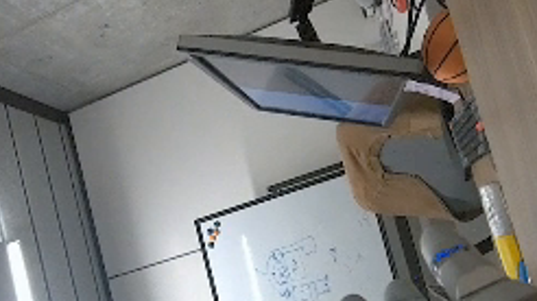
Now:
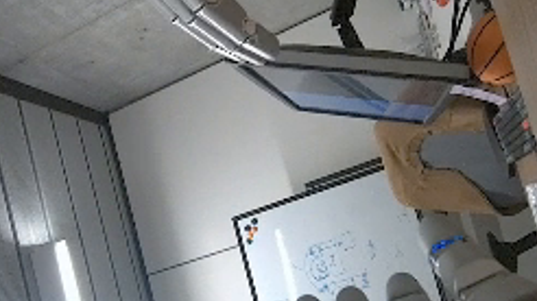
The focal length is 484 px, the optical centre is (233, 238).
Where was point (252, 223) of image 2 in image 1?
[214, 226]
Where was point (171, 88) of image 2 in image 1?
[134, 88]
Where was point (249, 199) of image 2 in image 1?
[212, 202]
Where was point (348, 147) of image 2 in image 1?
[309, 151]
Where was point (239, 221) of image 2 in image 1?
[201, 224]
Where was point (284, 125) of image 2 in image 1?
[247, 127]
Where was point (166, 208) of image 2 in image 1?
[128, 210]
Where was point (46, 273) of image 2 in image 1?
out of view
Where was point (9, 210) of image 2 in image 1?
out of view
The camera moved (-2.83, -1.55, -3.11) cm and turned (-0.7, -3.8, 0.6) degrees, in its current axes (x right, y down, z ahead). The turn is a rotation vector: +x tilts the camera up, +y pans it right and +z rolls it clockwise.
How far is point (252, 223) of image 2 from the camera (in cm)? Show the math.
Match in image 1: (214, 226)
Lens distortion: small
Without the rotation = (214, 226) rotated by (0.7, 3.8, -0.6) degrees = (246, 220)
Parallax in x = 246 - 252 = -6 px, too small to triangulate
Depth ≈ 226.0 cm
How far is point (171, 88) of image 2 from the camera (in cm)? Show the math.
Match in image 1: (134, 88)
Lens distortion: small, but non-square pixels can throw off triangulation
Depth ≈ 269.3 cm
